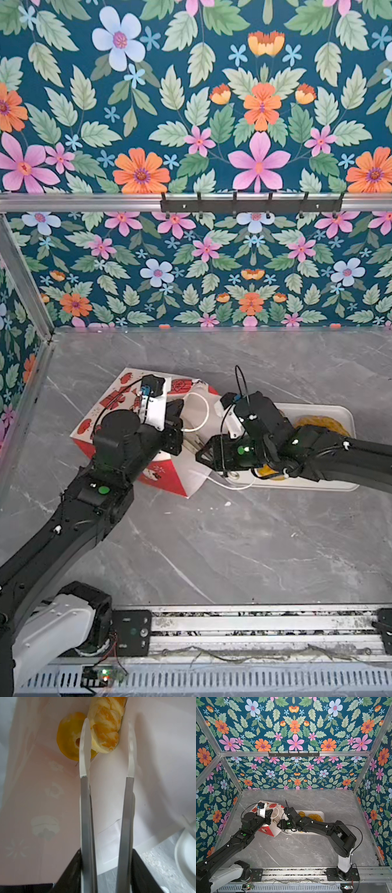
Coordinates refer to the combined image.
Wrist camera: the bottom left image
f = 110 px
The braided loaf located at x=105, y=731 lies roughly 16 cm from the fingertips.
